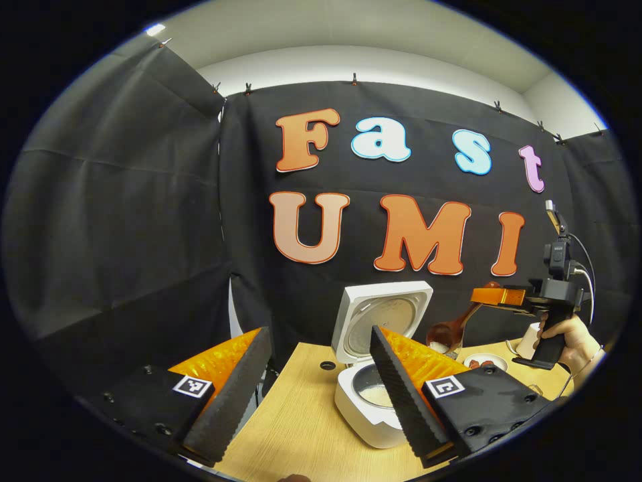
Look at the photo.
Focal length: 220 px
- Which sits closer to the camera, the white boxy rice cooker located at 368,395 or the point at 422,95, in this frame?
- the white boxy rice cooker located at 368,395
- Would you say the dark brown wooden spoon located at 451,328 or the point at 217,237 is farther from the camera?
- the point at 217,237
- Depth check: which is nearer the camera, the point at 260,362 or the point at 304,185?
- the point at 260,362
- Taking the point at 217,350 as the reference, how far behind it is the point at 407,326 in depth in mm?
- ~363 mm
